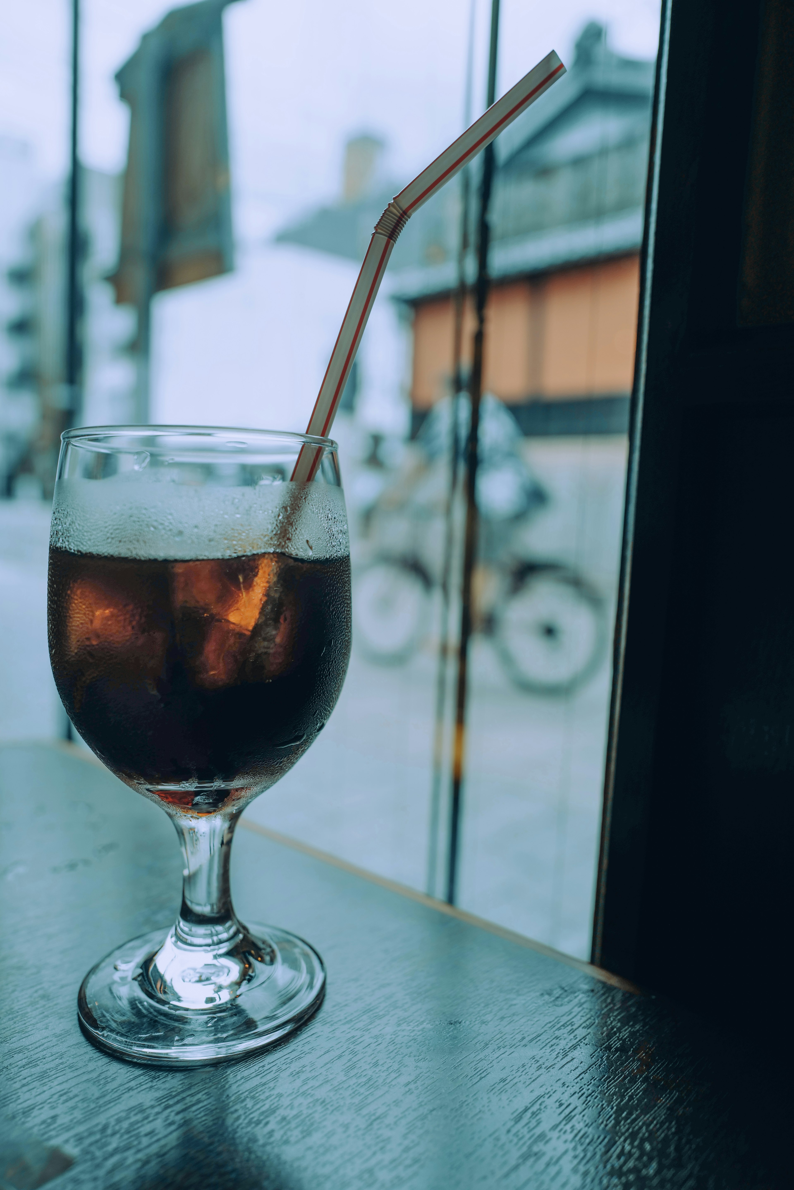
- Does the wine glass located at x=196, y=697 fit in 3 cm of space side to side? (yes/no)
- No.
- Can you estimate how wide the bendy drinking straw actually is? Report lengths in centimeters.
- 0.6 cm.
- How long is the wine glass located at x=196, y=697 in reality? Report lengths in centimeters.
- 15.5 cm.
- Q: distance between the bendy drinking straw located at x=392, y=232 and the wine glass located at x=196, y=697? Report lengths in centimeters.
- 12.6 cm.
